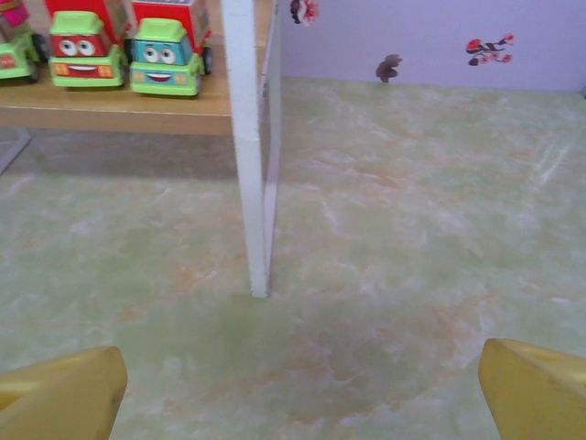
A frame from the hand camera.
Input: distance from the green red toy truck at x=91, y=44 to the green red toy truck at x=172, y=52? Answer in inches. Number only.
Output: 1.5
